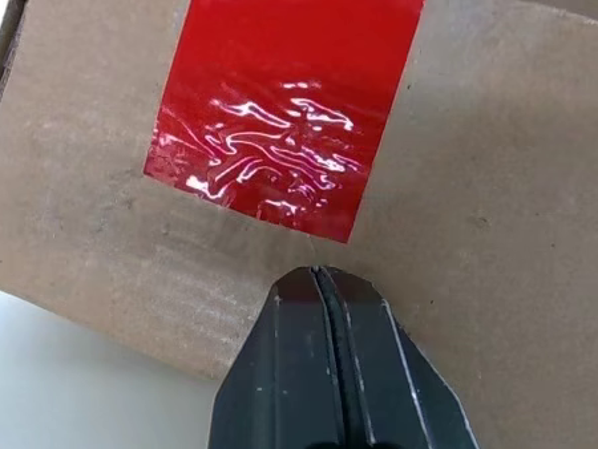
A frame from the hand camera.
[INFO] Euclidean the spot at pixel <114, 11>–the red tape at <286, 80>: 36 mm.
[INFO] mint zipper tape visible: Nope.
